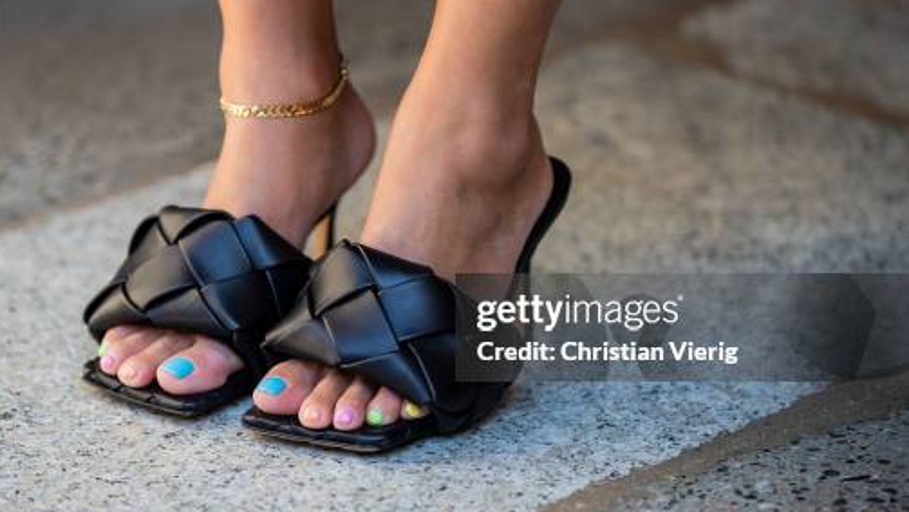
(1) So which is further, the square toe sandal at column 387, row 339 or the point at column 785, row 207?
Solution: The point at column 785, row 207.
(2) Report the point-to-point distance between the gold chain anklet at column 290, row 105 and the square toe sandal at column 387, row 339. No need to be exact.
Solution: Approx. 0.2 m.
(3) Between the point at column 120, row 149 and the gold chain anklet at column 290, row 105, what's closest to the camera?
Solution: The gold chain anklet at column 290, row 105.
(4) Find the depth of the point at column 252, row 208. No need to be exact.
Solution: Approx. 1.3 m.
